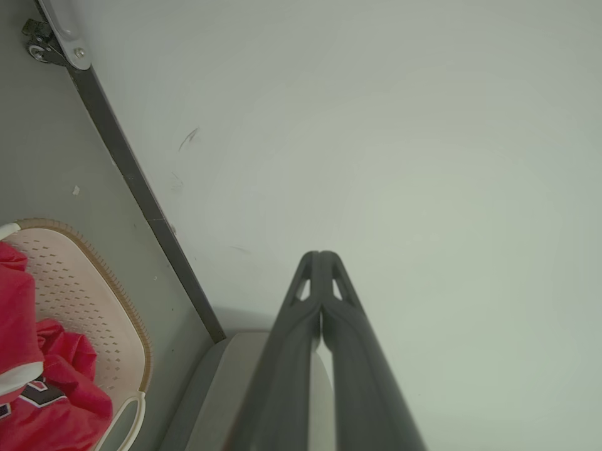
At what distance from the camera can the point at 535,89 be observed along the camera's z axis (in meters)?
0.439

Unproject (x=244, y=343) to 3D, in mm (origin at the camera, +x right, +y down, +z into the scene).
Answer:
(-142, 305, 781)

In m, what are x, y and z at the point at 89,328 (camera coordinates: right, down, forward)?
(-0.306, 0.150, 0.449)

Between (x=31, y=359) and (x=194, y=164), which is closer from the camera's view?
(x=31, y=359)

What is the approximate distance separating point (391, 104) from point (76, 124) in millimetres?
577

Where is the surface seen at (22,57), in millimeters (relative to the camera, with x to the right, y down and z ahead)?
(-442, -268, 500)

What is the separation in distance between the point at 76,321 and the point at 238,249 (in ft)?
1.116

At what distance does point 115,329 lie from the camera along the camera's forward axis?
45.3 cm

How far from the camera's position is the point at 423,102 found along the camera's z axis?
0.495 m

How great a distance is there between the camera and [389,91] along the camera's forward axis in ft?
1.629

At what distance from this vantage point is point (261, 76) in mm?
514

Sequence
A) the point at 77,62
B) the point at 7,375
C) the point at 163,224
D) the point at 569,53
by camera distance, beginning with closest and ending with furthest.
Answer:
the point at 7,375, the point at 569,53, the point at 77,62, the point at 163,224

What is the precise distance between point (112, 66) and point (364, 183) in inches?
18.97

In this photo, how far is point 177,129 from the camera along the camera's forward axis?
0.586 metres

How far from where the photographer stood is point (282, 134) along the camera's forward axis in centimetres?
56.1

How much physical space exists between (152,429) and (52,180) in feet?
1.804

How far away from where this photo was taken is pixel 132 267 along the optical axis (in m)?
0.687

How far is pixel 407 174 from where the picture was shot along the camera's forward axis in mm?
559

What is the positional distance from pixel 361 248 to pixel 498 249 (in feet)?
0.920

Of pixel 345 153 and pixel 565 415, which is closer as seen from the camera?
pixel 345 153

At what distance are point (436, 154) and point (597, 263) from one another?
0.401 meters

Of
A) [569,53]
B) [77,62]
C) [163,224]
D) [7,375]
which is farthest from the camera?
[163,224]

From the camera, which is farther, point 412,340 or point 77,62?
point 412,340
